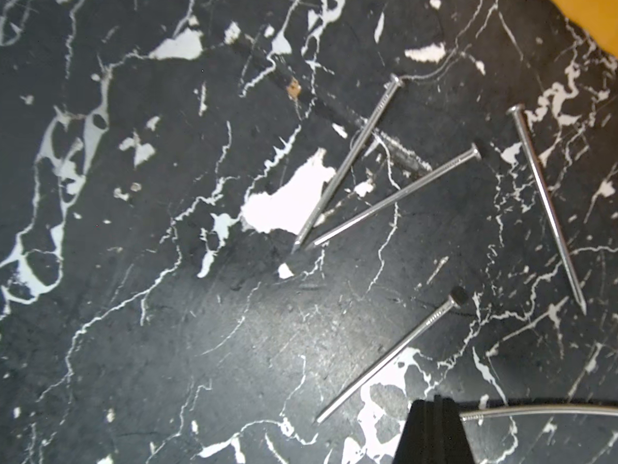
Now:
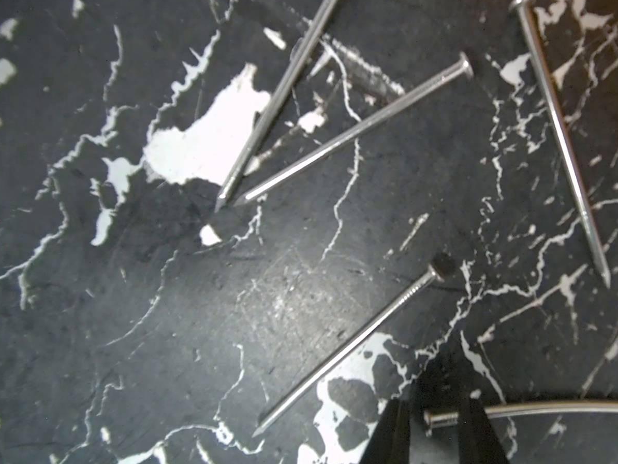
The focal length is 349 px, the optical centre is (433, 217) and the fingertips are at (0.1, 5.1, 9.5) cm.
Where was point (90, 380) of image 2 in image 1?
[187, 382]
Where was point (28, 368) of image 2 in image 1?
[141, 371]
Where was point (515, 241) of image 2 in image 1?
[514, 278]
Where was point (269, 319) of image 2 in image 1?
[327, 335]
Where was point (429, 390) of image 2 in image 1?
[448, 394]
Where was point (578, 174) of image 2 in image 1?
[559, 229]
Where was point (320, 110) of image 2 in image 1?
[370, 180]
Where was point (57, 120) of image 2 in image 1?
[180, 186]
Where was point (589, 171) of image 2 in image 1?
[568, 226]
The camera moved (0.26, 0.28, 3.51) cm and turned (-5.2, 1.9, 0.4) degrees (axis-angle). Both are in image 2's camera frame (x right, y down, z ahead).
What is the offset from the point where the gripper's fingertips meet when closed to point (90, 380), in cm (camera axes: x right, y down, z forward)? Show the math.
Same point in image 1: (187, 382)
Lens distortion: small
With the camera's turn undone = (187, 382) rotated by (5.2, -1.9, -0.4) degrees = (180, 350)
Disparity in x = 180 - 90 = 90 px
Pixels from centre = 180 - 433 = -253 px
Depth = (focal length * move right - pixels from centre * move ahead) / disparity = (349 * 0.26 - (-253) * 3.51) / 90 = (90.74 - (-888.03)) / 90 = 978.77 / 90 = 10.9 cm
Right of the camera: about -10.7 cm
Down from the camera: about 4.8 cm
From the fingertips = (right, down, depth) - fingertips = (-10.7, 4.8, 10.9) - (0.1, 5.1, 9.5) = (-10.8, -0.3, 1.4) cm
Would the fingertips close on that exact spot? no
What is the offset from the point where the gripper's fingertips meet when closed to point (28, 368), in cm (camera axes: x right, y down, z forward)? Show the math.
Same point in image 1: (141, 371)
Lens distortion: small
With the camera's turn undone = (141, 371) rotated by (5.2, -1.9, -0.4) degrees = (133, 340)
Disparity in x = 133 - 28 = 105 px
Pixels from centre = 133 - 433 = -300 px
Depth = (focal length * move right - pixels from centre * move ahead) / disparity = (349 * 0.26 - (-300) * 3.51) / 105 = (90.74 - (-1053)) / 105 = 1143.74 / 105 = 10.9 cm
Right of the camera: about -12.7 cm
Down from the camera: about 4.4 cm
From the fingertips = (right, down, depth) - fingertips = (-12.7, 4.4, 10.9) - (0.1, 5.1, 9.5) = (-12.8, -0.7, 1.4) cm
Would the fingertips close on that exact spot? no
